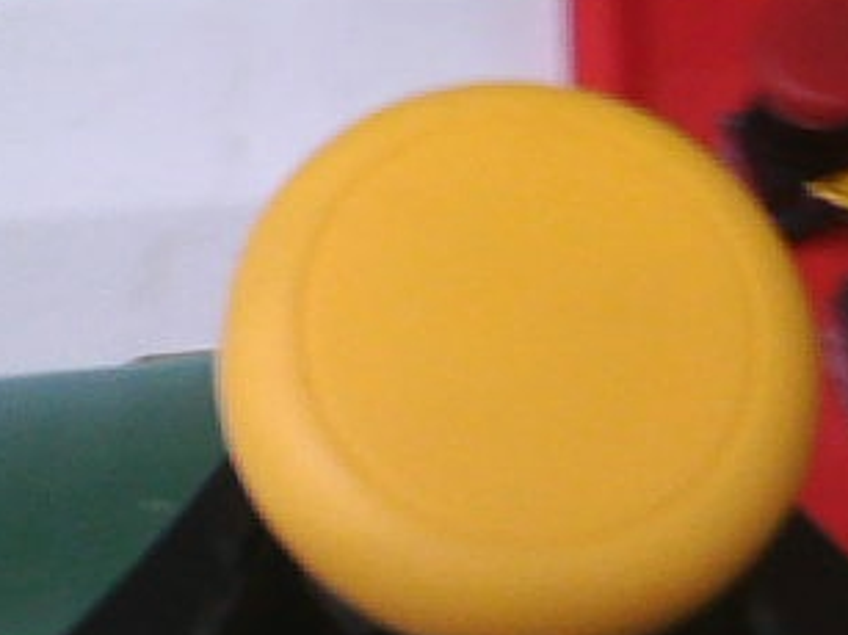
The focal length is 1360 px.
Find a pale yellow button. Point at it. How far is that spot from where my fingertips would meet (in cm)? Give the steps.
Where the fingertips would meet: pixel (496, 521), depth ≈ 11.7 cm
Pale yellow button: pixel (520, 360), depth ≈ 7.9 cm
Forward = object depth − fingertip depth = 7.9 − 11.7 = -3.8 cm
Right of the fingertips ≈ 0.0 cm
Down from the fingertips ≈ -2.0 cm
Total distance = √(forward² + right² + down²) = √((-3.8)² + 0.0² + (-2.0)²) = 4.3 cm
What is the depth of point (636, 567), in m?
0.074
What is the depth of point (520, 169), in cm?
8.5
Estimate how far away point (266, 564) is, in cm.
8.9
